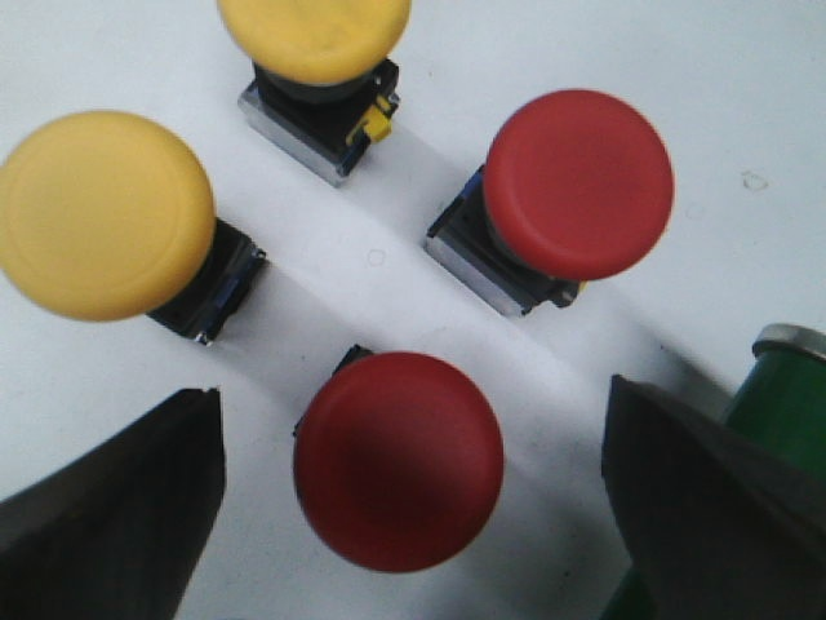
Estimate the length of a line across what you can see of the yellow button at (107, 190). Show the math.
Real size ≈ 3.8 cm
Opposite edges: (107, 111), (107, 319)
Size in the image = 319 - 111 = 208 px
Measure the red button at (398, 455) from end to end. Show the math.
Real size ≈ 3.9 cm
Opposite edges: (398, 353), (398, 571)
Size in the image = 571 - 353 = 218 px
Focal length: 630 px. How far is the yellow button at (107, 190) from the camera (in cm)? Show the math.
Depth = focal length · real size / size in the image = 630 · 3.8 / 208 = 11.5 cm
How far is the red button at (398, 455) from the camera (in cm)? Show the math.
Depth = focal length · real size / size in the image = 630 · 3.9 / 218 = 11.3 cm
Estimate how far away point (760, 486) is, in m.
0.08
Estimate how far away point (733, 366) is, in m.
0.21
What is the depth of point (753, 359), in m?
0.21
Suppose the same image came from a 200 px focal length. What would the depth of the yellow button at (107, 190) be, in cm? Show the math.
Depth = focal length · real size / size in the image = 200 · 3.8 / 208 = 3.7 cm
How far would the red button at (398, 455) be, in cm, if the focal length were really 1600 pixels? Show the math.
Depth = focal length · real size / size in the image = 1600 · 3.9 / 218 = 28.6 cm
